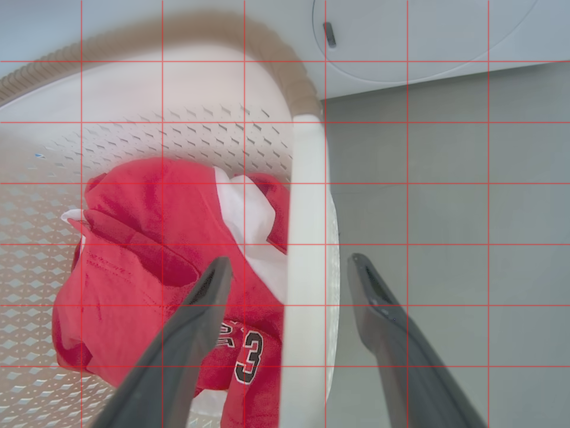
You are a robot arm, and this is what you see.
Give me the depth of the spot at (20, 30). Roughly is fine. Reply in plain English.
9 in or so.
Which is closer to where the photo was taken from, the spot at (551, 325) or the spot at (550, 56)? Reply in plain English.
Pretty sure it's the spot at (551, 325).
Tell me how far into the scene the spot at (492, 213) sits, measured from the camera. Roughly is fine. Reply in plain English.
Looks like 8 in.
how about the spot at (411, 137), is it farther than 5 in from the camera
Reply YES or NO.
YES
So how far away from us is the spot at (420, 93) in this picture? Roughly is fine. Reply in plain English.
10 in or so.
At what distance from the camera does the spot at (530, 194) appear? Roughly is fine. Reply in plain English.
Somewhere near 8 in.
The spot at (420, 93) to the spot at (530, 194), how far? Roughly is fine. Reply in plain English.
approx 4 in
